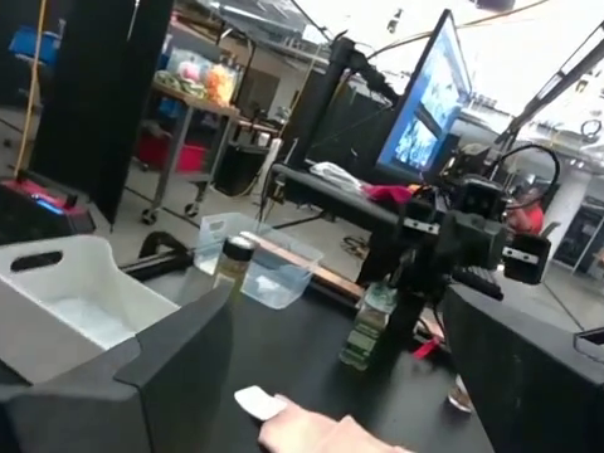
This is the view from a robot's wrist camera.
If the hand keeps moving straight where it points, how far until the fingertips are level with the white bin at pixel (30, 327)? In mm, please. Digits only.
186

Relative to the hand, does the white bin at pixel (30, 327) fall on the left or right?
left

